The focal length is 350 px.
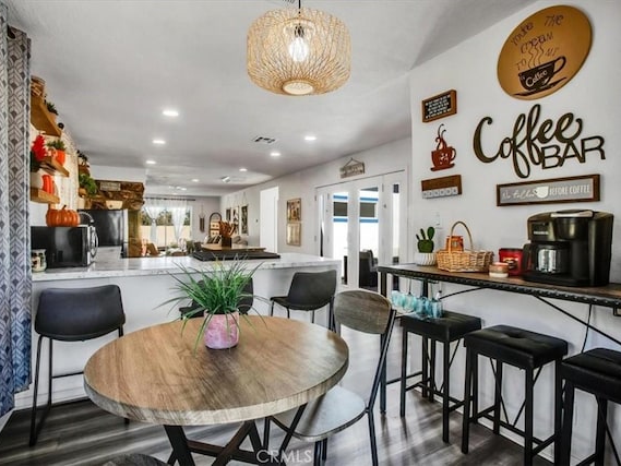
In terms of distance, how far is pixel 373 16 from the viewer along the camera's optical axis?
7.12 feet

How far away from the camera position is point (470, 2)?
2.06m

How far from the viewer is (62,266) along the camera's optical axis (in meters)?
2.63

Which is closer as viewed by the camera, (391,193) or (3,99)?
(3,99)

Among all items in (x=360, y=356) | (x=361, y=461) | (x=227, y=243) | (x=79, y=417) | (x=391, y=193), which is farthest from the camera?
(x=391, y=193)

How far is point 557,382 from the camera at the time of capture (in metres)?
1.79

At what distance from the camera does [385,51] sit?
2.59 m

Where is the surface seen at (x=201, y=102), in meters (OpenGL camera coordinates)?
(-1.11, 1.33, -3.60)

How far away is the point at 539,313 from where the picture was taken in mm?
2063

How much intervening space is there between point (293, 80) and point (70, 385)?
8.75 ft

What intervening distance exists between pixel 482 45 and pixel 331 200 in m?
4.58

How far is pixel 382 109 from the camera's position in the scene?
12.5ft

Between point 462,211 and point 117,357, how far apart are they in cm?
225

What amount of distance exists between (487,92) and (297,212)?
5655 mm

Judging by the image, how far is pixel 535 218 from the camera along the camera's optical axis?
6.14 feet

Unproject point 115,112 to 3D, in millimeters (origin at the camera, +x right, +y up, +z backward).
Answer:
(-2167, 1332, -3913)

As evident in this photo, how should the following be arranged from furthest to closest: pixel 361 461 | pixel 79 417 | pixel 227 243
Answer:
pixel 227 243 > pixel 79 417 > pixel 361 461

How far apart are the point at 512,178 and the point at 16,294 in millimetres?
3052

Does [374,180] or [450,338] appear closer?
[450,338]

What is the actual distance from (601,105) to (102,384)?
2.50 metres

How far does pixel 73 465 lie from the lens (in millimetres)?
1849

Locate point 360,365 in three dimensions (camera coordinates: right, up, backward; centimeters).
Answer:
(47, -123, -329)

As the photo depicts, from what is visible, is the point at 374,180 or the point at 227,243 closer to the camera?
the point at 227,243
